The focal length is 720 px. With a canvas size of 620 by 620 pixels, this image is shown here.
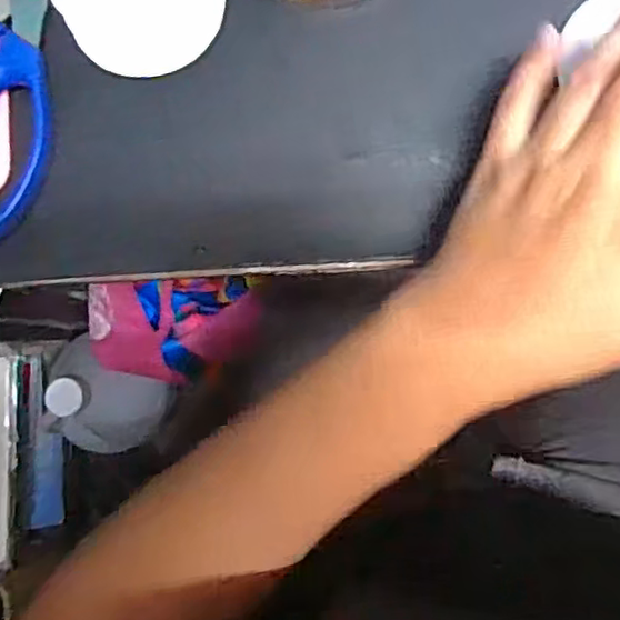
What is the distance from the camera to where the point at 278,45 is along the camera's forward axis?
325 mm

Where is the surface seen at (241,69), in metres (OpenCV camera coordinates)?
(-0.032, -0.113, 0.327)

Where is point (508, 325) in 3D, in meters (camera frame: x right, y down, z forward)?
(0.069, 0.004, 0.260)

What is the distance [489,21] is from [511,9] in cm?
1.4

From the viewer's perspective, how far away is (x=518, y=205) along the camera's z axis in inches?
10.33

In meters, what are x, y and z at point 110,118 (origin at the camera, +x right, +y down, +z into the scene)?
(-0.093, -0.090, 0.323)

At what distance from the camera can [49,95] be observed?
320 mm

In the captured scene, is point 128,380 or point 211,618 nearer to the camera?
point 211,618

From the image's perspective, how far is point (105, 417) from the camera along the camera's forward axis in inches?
30.05

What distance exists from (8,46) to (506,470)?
1.237ft

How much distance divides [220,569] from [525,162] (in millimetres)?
202

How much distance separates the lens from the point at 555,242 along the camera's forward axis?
0.252 meters

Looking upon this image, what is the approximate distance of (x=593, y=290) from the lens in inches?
9.74

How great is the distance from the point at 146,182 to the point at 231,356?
47.3 cm

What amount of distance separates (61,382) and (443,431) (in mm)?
574

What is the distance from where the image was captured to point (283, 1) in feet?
1.056

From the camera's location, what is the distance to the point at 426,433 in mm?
279

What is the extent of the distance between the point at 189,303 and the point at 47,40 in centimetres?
44.5

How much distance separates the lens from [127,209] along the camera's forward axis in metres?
0.331

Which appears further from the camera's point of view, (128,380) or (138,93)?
(128,380)

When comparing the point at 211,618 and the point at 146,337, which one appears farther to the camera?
the point at 146,337
